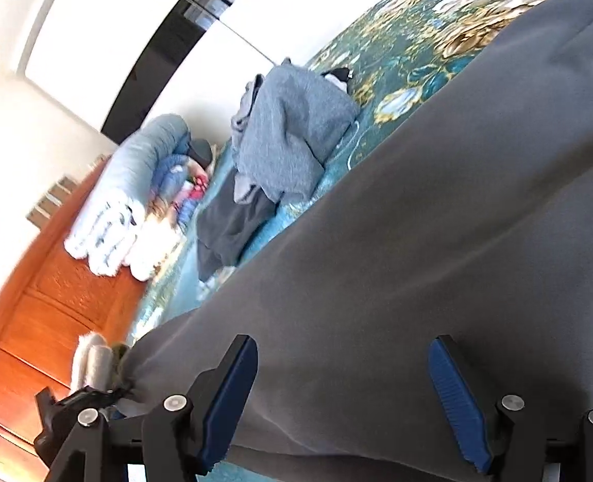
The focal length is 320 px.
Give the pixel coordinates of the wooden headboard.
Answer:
(34, 317)

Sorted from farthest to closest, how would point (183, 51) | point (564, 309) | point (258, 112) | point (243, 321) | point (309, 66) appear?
point (183, 51)
point (309, 66)
point (258, 112)
point (243, 321)
point (564, 309)

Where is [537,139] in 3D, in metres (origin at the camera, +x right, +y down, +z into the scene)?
(0.106, -0.048, 0.106)

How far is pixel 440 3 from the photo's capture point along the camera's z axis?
453 millimetres

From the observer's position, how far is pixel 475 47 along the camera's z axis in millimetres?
261

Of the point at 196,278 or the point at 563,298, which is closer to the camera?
the point at 563,298

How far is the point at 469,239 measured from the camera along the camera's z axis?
0.394 ft

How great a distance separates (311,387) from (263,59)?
1813 mm

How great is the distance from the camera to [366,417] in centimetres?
11.6

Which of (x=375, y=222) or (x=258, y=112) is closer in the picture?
(x=375, y=222)

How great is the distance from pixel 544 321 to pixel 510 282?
2.1 cm

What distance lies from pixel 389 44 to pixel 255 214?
421 millimetres

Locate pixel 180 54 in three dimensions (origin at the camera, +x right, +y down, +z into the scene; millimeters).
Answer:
(-717, -1085, 1533)

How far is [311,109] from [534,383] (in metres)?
0.394

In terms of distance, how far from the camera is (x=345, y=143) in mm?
385

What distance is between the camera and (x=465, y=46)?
27.8 cm

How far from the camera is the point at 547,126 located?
10.3 centimetres

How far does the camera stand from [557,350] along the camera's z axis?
73mm
